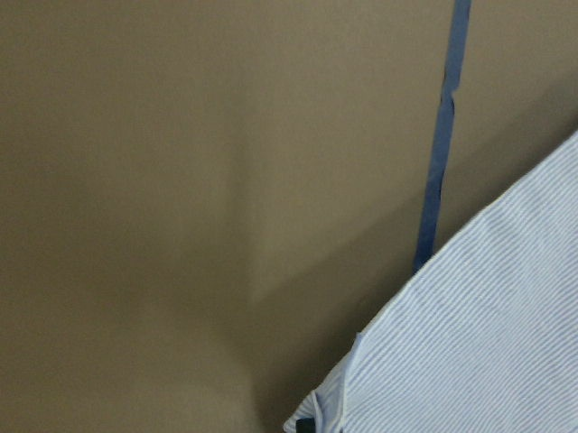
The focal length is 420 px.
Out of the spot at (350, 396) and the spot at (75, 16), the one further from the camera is the spot at (350, 396).
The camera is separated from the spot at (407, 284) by 17.7 centimetres.
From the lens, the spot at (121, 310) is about 15.3 centimetres away.
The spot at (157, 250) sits 15.4 centimetres from the camera.
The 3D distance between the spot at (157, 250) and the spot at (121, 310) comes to 2.5 centimetres.
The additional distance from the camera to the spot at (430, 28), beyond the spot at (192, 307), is 2.4 centimetres.
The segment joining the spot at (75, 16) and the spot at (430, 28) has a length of 14.1 centimetres.
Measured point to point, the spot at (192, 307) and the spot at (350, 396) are 7.2 centimetres apart.
